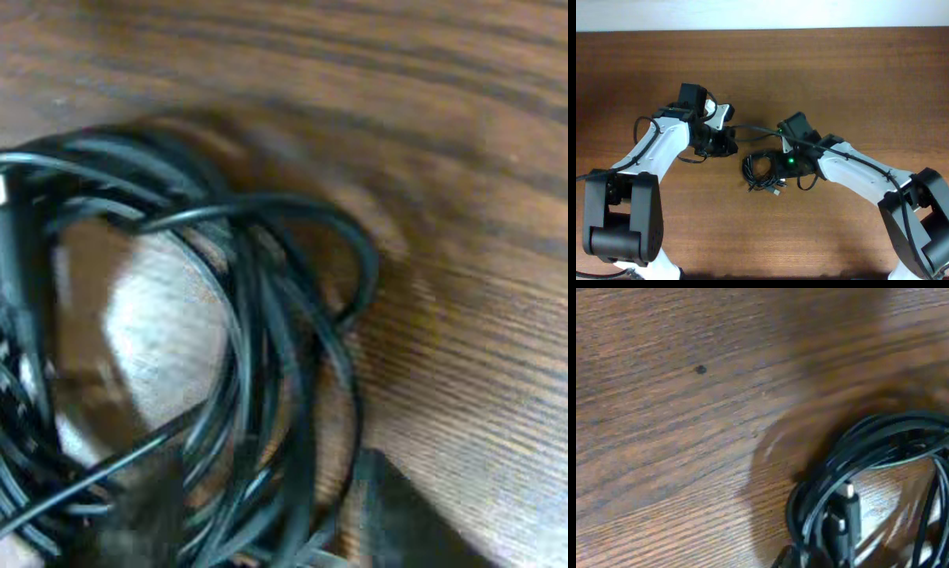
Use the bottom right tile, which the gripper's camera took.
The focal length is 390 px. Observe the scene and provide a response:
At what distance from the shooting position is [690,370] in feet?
0.417

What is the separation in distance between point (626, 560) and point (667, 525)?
17mm

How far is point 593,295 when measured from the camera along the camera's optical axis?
113 millimetres

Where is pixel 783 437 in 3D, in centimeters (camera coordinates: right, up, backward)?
(0.8, -0.4, -14.6)

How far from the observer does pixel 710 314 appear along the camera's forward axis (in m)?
0.125

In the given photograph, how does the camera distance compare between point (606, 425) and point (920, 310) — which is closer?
point (606, 425)

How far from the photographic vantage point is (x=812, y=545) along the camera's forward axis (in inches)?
6.13

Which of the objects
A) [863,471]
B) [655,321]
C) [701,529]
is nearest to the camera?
[655,321]

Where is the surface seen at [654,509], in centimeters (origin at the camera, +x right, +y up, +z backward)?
(-3.5, -2.7, -13.4)

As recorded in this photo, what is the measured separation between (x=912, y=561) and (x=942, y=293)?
0.122m

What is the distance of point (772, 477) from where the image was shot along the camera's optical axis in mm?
148

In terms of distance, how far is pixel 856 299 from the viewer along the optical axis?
14.3cm

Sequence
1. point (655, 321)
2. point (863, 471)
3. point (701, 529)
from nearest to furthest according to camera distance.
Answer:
point (655, 321) < point (701, 529) < point (863, 471)

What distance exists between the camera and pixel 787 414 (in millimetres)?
144

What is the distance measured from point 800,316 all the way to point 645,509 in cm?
8.3

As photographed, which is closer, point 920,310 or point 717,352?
point 717,352

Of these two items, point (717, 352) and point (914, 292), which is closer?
point (717, 352)

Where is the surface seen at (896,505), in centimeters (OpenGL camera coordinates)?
(6.3, -3.6, -17.8)

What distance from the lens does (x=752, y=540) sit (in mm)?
152

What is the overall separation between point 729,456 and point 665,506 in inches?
1.04

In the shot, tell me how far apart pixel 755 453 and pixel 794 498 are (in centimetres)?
2.5

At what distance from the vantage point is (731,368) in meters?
0.132
